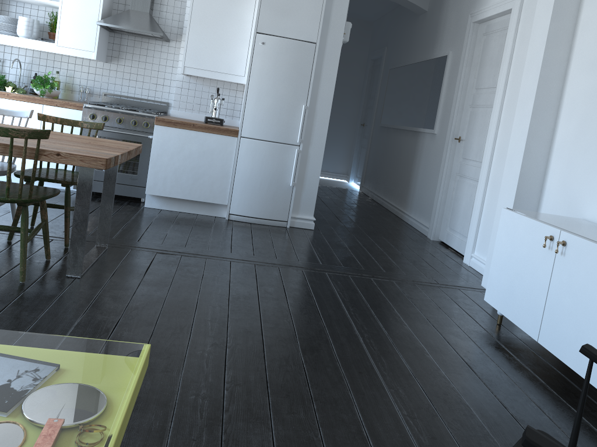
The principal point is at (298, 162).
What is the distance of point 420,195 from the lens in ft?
20.2

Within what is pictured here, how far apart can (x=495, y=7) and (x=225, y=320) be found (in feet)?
12.9

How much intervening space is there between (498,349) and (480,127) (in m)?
2.66

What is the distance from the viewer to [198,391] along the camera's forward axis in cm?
196

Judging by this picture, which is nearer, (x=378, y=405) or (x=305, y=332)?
(x=378, y=405)

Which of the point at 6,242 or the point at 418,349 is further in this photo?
the point at 6,242

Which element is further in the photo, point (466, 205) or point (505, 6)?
point (466, 205)

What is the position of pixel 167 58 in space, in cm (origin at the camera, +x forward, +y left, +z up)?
(556, 142, 113)

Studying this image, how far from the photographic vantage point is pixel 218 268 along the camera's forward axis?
3459mm

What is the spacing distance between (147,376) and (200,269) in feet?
4.56

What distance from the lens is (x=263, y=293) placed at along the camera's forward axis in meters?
3.13

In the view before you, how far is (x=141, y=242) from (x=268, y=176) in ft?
5.06

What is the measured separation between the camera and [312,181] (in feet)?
16.7

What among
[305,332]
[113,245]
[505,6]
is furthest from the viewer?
[505,6]

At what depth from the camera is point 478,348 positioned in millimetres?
2807

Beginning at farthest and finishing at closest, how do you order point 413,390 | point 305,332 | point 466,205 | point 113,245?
point 466,205, point 113,245, point 305,332, point 413,390

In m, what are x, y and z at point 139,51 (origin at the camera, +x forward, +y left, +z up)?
(5.51, 1.71, 1.19)

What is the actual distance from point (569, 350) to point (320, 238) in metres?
2.60

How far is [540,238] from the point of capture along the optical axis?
2824 mm

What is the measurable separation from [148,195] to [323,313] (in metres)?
2.59

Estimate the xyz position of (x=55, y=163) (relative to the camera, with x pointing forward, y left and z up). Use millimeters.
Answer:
(5055, 2397, -14)

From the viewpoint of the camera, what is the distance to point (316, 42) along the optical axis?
192 inches

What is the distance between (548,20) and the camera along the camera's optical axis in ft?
12.1
